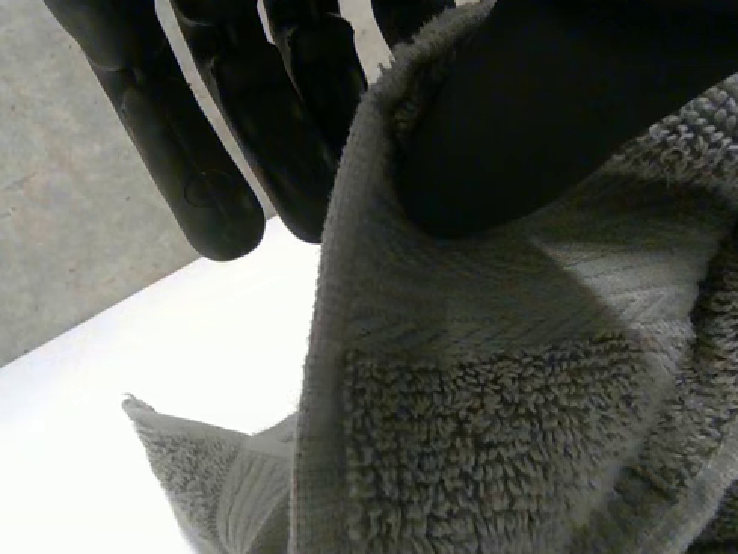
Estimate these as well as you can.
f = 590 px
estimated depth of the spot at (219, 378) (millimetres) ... 388
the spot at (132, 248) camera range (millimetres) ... 598
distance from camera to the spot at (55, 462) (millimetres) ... 368
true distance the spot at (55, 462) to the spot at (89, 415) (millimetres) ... 42
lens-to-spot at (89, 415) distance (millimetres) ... 405
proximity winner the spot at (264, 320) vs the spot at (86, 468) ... spot at (86, 468)
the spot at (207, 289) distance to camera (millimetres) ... 536
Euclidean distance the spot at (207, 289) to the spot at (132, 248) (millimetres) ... 118
